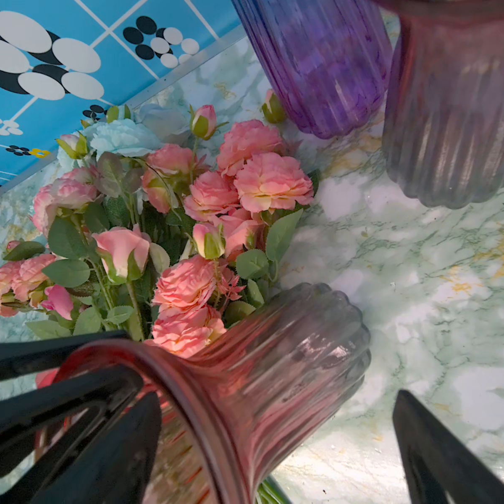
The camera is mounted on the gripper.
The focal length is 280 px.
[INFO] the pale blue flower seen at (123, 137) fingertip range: 11.4 inches
